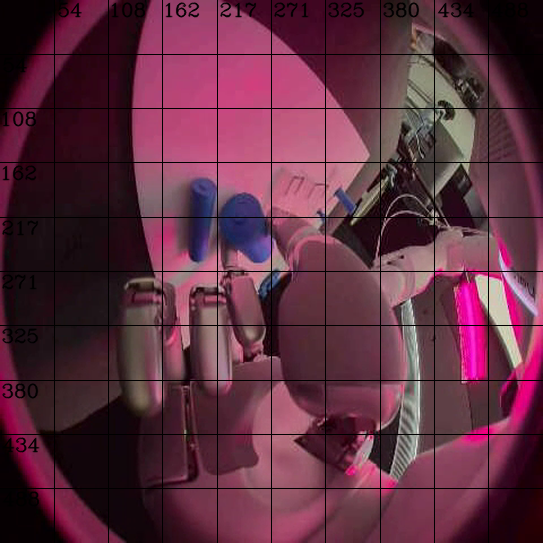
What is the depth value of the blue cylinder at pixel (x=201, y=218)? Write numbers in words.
eight centimetres
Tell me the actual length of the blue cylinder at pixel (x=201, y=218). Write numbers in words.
five centimetres
